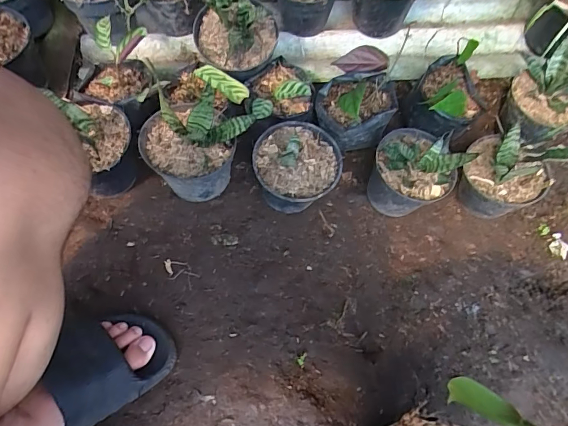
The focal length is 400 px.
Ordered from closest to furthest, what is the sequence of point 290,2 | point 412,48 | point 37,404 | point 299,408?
point 37,404
point 299,408
point 290,2
point 412,48

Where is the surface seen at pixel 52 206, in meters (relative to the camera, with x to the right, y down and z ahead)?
(-0.111, -0.003, 0.191)

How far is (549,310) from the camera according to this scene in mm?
590

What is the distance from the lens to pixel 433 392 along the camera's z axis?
54.0 cm

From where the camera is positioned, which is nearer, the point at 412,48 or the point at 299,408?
the point at 299,408

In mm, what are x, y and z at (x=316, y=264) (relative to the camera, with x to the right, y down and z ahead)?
(49, 78, 605)

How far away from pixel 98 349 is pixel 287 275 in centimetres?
26.7

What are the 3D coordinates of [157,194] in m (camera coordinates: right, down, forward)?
(-0.200, -0.029, 0.625)

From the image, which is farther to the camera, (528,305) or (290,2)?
(290,2)

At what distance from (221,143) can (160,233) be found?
0.171m

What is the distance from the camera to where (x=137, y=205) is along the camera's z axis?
0.618 meters

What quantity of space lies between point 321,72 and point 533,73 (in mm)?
344

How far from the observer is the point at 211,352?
1.800ft

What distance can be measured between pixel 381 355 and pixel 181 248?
1.080ft

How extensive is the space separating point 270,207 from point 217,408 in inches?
11.49

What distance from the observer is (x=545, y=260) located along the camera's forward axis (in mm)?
619

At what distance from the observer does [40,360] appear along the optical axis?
256 mm

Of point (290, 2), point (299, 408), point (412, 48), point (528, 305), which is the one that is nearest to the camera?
point (299, 408)

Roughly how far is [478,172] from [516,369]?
285mm

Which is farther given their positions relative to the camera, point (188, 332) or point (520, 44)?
point (520, 44)

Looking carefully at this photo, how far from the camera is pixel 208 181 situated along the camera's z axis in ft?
1.803

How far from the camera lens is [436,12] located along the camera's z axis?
0.786 metres

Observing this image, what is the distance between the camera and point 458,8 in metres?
0.788
